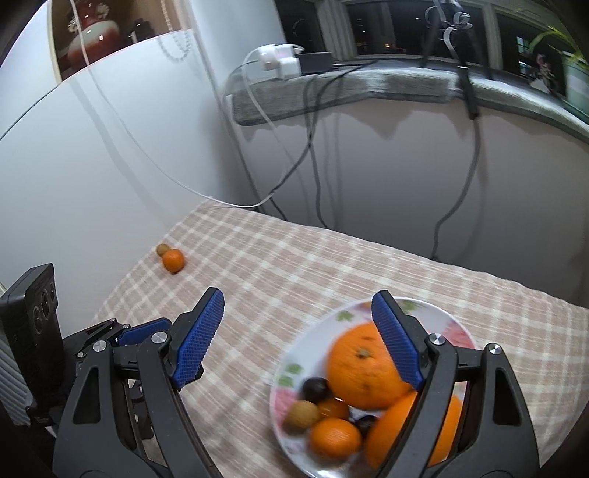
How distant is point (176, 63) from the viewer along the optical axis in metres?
0.318

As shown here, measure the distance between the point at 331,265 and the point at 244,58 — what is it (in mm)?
530

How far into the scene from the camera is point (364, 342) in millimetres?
142

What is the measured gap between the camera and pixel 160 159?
0.373 meters

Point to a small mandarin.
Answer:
[334,438]

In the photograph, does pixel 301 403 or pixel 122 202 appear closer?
pixel 301 403

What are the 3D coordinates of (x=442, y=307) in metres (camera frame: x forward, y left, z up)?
(0.194, -0.154, -0.079)

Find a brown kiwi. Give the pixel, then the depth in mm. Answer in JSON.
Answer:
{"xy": [302, 415], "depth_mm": 124}

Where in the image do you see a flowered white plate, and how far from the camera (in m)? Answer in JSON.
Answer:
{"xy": [434, 313], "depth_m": 0.165}

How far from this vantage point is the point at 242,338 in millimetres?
227

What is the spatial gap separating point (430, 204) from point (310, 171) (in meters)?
0.245

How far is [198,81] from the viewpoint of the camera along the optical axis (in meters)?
0.377

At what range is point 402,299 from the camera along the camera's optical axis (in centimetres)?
18.3

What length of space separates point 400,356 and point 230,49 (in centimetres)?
61.2

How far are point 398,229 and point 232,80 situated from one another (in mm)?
493

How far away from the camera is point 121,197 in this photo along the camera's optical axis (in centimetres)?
32.3

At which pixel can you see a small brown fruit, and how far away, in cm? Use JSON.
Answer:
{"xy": [162, 249], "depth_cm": 34.9}

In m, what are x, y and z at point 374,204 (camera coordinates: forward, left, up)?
(0.419, -0.149, 0.054)

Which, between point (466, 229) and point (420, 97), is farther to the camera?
point (466, 229)

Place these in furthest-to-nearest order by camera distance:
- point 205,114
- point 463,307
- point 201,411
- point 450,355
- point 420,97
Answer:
point 205,114, point 420,97, point 463,307, point 201,411, point 450,355

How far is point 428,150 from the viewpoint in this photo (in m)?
0.284
